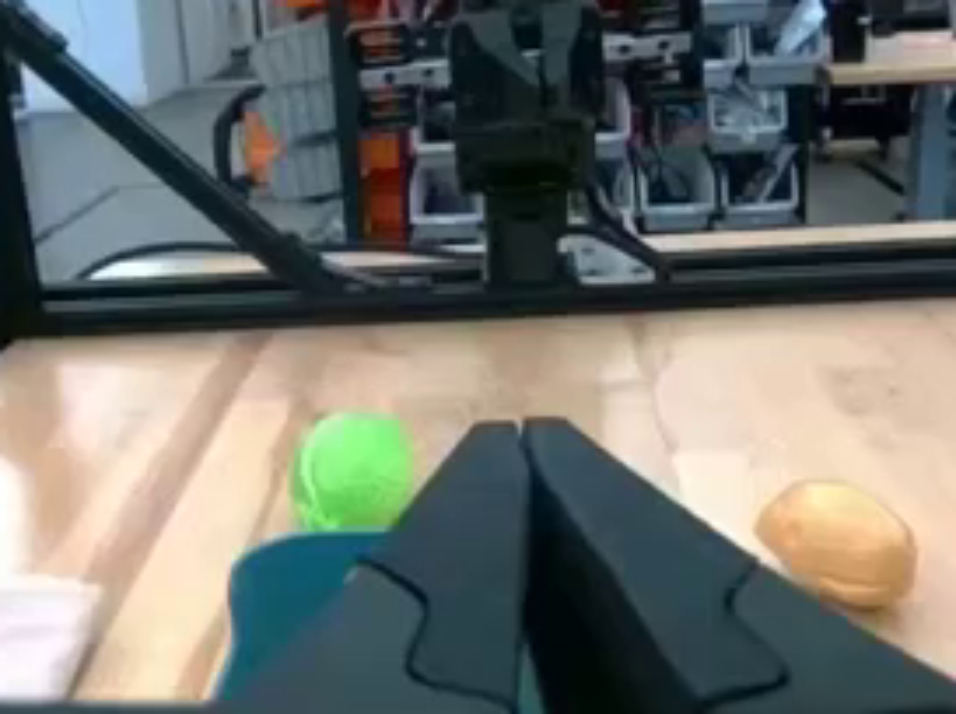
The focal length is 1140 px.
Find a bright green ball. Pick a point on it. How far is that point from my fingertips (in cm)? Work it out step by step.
Where the fingertips would meet: pixel (515, 467), depth ≈ 10.9 cm
Bright green ball: pixel (348, 474), depth ≈ 48.5 cm
Forward = object depth - fingertip depth = 48.5 - 10.9 = 37.6 cm
Right of the fingertips ≈ -3.5 cm
Down from the fingertips ≈ 6.7 cm
Straight-line distance = √(forward² + right² + down²) = √(37.6² + (-3.5)² + 6.7²) = 38.4 cm
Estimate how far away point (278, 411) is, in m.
0.645
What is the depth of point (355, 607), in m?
0.068
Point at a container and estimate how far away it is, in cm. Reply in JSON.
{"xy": [285, 579], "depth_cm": 37.9}
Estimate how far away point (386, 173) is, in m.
2.791
